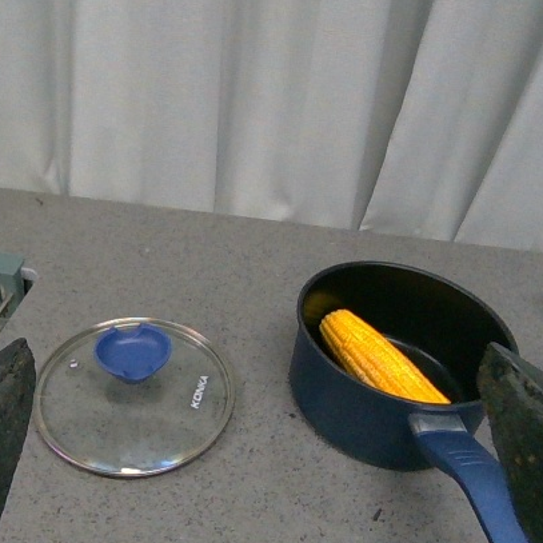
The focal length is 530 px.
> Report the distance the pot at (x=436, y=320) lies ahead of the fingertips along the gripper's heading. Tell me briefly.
31.1 centimetres along the approach axis.
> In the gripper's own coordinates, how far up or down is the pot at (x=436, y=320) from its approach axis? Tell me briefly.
Go 22.1 centimetres down.
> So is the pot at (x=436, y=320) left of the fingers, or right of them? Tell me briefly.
Right, I think.
